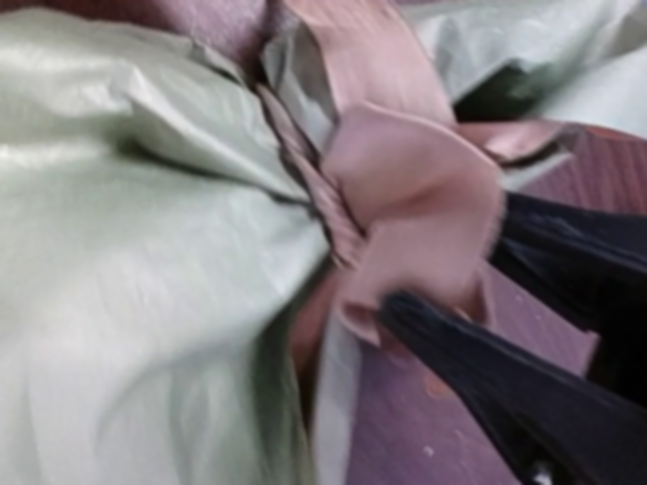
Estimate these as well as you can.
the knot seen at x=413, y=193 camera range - 4.0 inches
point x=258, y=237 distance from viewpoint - 3.9 inches
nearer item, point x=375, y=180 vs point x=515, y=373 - Point x=515, y=373
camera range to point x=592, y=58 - 4.6 inches
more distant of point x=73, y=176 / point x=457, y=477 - Point x=457, y=477
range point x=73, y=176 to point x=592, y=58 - 5.3 inches
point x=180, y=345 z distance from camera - 3.1 inches
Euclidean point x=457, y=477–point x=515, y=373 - 8.1 inches
